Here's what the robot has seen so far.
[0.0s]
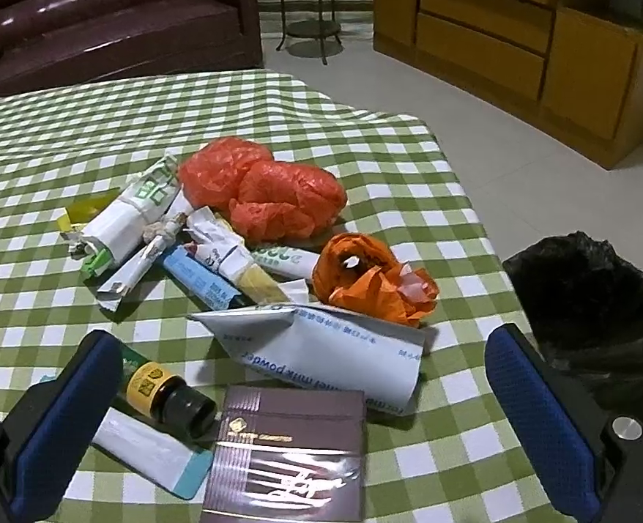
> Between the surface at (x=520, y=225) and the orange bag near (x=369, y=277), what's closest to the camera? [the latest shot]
the orange bag near (x=369, y=277)
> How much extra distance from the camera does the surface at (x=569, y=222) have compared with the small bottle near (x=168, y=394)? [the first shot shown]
0.993 metres
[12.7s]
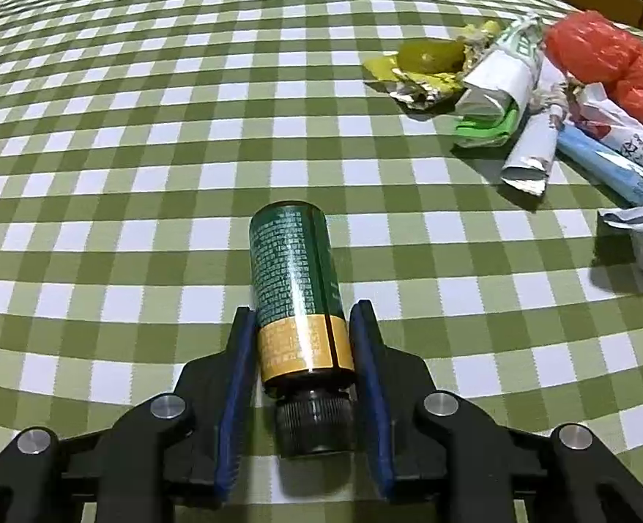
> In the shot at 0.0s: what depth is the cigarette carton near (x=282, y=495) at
0.142 metres
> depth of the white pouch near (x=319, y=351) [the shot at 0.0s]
0.182 metres
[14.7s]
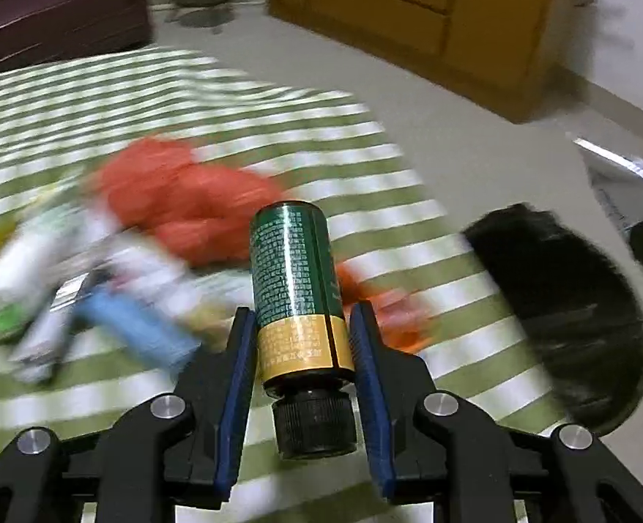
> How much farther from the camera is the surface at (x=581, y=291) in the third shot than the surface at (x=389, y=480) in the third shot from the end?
0.240 metres
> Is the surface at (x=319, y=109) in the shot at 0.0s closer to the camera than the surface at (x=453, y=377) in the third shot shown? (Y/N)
N
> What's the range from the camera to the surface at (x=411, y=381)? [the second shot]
0.088 metres
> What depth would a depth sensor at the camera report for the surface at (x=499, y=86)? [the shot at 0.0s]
1.584 metres
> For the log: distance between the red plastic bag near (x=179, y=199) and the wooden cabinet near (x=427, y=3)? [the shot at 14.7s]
1.561 metres
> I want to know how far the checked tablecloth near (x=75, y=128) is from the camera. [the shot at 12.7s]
0.193 metres
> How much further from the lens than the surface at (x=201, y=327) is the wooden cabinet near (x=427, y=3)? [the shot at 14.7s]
1.220 metres
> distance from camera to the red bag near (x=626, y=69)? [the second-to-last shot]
0.175 metres
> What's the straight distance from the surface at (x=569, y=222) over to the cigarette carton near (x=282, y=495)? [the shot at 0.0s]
1.271 metres
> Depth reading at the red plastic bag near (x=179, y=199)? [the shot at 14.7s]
0.192 metres
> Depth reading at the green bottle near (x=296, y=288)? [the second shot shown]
0.113 metres
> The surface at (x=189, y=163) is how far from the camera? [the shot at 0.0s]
0.260 metres
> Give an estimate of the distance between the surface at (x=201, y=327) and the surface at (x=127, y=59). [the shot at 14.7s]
0.371 metres
